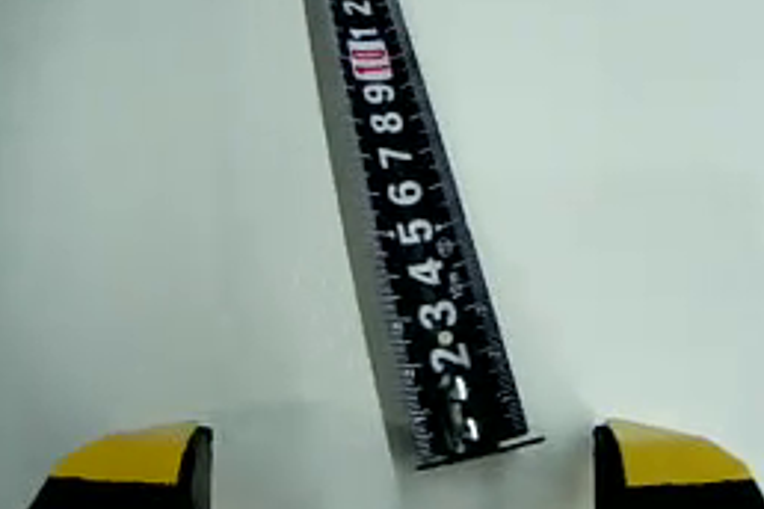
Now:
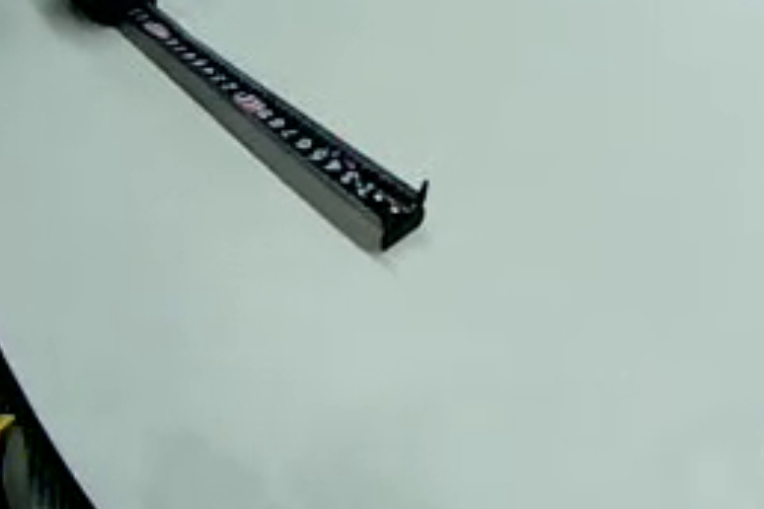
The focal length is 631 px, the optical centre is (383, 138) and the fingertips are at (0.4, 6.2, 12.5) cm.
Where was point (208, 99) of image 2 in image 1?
[318, 19]
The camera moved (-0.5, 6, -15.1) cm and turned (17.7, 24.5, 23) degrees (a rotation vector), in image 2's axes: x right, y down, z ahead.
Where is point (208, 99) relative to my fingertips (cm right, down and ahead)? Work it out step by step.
Same point in image 1: (318, 19)
Lens distortion: small
Without the rotation = (318, 19) rotated by (-17.7, -24.5, -23) degrees = (11, 312)
Parallax in y = 312 - 99 = 213 px
Pixels from centre = 312 - 138 = 174 px
Depth = (focal length * move down - pixels from centre * move ahead) / parallax = (631 * 6 - 174 * (-15.1)) / 213 = (3786 - (-2627.4)) / 213 = 6413.4 / 213 = 30.1 cm
Right of the camera ~ -8.6 cm
Down from the camera ~ -1.9 cm
Offset = (right, down, depth) - fingertips = (-8.6, -1.9, 30.1) - (0.4, 6.2, 12.5) = (-9.0, -8.1, 17.6) cm
Is that point where the fingertips would close? no
